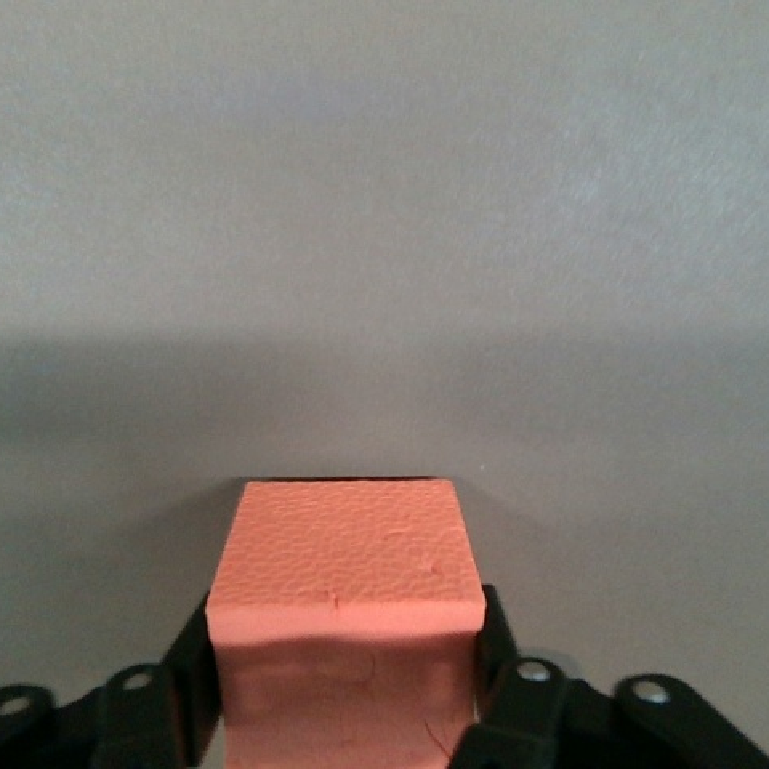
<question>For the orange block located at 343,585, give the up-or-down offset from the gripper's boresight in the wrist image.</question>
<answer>up: 1.8 centimeters</answer>
